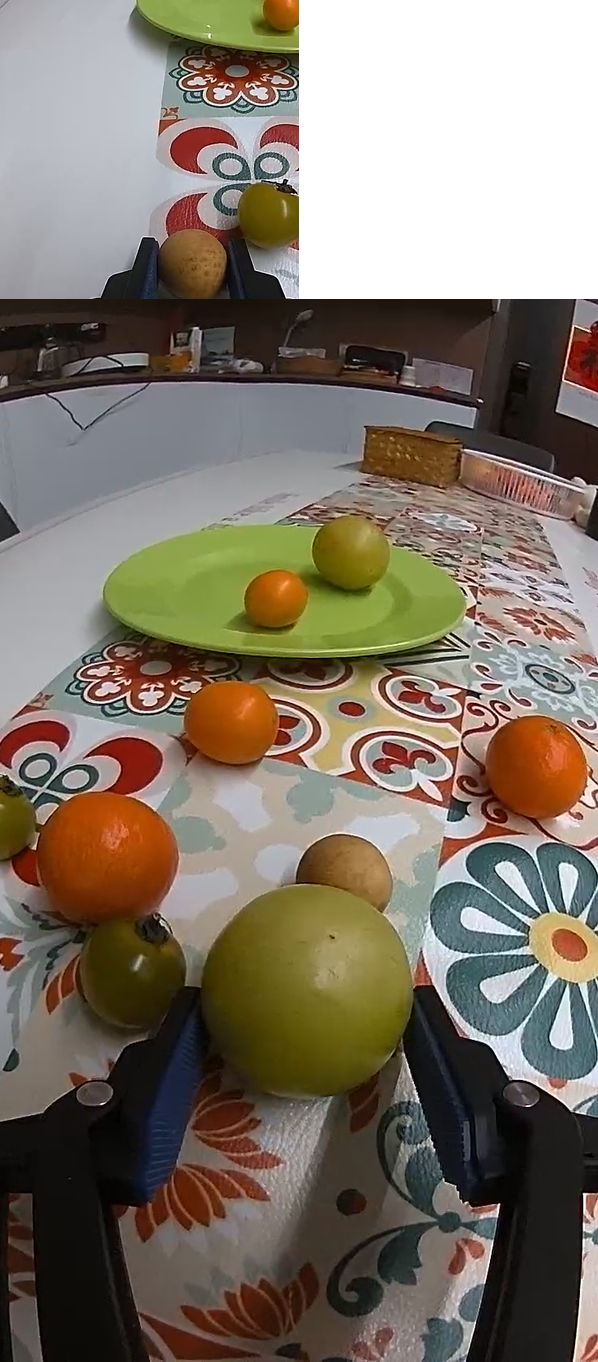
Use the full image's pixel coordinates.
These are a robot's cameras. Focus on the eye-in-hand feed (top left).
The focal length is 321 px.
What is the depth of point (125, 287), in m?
0.086
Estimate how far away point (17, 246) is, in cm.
13.9
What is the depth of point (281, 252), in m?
0.131
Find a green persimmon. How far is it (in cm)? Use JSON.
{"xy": [273, 215], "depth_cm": 11.8}
